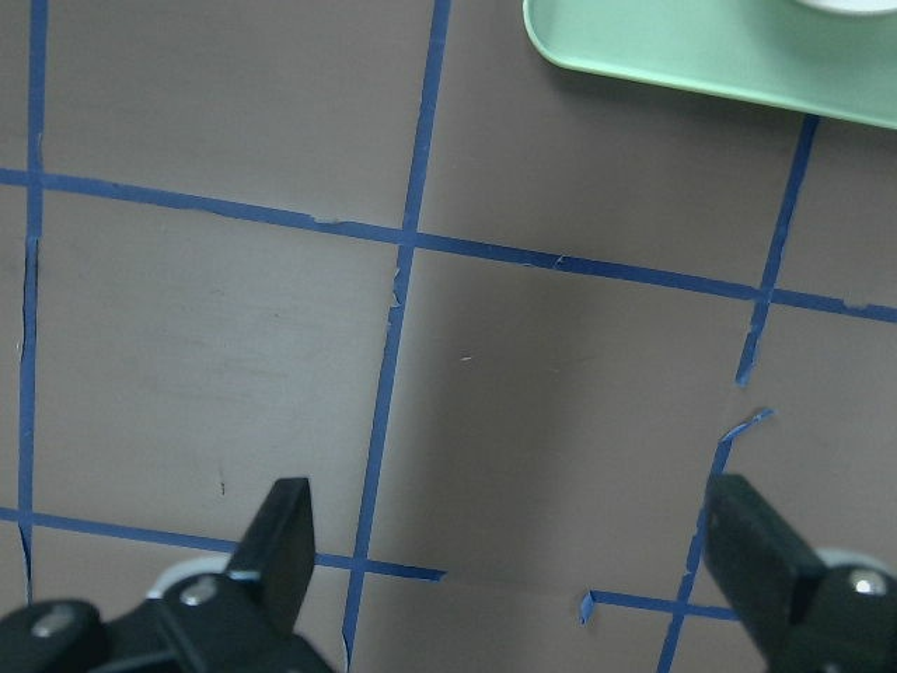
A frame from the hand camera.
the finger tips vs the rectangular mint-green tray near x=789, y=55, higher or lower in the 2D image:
lower
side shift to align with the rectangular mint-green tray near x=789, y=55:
18 cm right
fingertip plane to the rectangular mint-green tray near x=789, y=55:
28 cm
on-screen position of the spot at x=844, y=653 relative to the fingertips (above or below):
below
